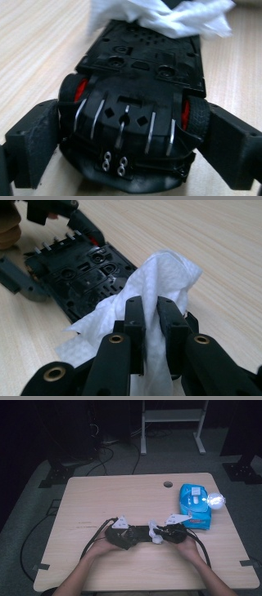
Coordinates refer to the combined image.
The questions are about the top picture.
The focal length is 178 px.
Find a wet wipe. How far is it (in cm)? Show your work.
Location: (164, 15)
Opposite edges: (89, 18), (226, 18)
Size in the image = 226 - 89 = 137 px
Real size ~ 9.2 cm
Distance from the camera = focal length * real size / size in the image = 178 * 9.2 / 137 = 12.0 cm
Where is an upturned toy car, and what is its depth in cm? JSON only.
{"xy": [131, 123], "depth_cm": 6.8}
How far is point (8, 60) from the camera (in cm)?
15.1
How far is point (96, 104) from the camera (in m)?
0.07
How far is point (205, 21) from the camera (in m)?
0.11
